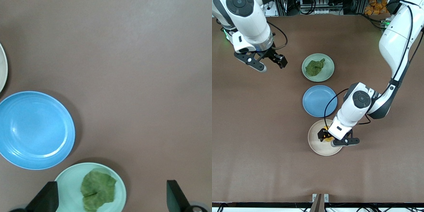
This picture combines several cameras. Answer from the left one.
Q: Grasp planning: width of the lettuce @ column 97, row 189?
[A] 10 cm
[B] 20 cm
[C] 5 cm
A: A
